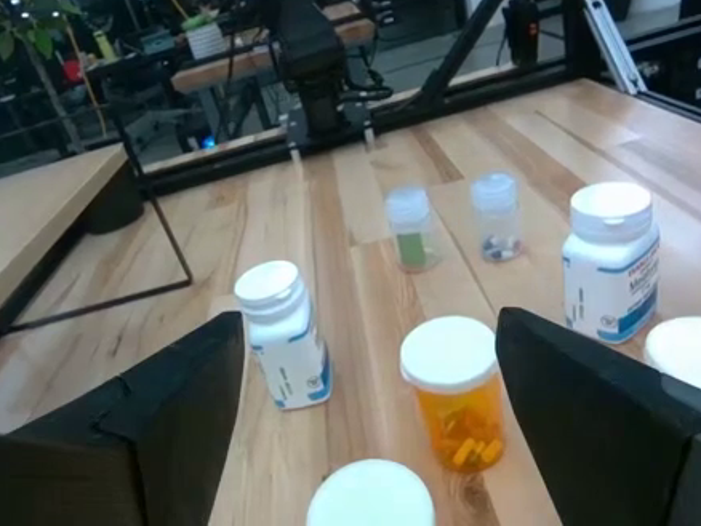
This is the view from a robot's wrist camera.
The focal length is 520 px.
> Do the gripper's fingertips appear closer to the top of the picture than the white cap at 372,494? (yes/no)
Yes.
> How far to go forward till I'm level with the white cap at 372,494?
I'd say 4.5 centimetres.
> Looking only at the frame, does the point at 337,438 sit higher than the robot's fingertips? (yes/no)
No.
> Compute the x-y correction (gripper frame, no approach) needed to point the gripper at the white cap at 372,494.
Move the gripper 0.7 centimetres right and 9.1 centimetres down.
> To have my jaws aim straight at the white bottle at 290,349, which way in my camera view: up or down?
Down, as the camera sees it.
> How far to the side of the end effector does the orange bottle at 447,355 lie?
Close to 4.5 centimetres right.
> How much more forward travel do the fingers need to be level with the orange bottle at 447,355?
10.4 centimetres more.
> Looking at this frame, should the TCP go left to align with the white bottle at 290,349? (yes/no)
yes
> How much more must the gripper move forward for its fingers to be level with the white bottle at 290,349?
16.2 centimetres ahead.
